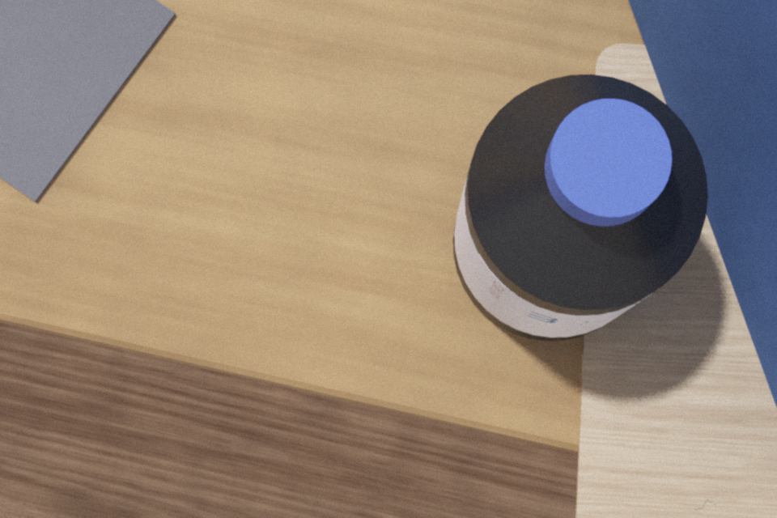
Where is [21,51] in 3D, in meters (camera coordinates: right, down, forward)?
(-0.129, -0.073, 0.489)

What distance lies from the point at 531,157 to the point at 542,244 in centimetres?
2.3

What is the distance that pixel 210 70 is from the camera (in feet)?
1.608

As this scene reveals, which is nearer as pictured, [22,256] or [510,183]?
[510,183]

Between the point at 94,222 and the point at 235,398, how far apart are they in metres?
0.889

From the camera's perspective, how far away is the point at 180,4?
19.44 inches

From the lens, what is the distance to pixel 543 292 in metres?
0.378

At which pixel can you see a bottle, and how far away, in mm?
[577,206], 342 mm

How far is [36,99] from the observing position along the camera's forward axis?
486mm

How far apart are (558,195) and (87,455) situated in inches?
42.39

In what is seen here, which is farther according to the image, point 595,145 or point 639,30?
point 639,30

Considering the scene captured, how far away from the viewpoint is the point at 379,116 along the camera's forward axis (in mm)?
488

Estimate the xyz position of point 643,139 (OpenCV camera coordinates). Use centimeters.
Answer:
(6.3, -3.0, 34.4)

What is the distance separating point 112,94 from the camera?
1.595ft

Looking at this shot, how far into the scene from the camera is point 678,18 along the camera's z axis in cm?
44.0

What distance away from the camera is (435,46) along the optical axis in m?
0.491

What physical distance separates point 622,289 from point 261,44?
0.180 metres

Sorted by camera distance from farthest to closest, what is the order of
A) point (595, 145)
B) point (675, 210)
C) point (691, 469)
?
point (691, 469) → point (675, 210) → point (595, 145)
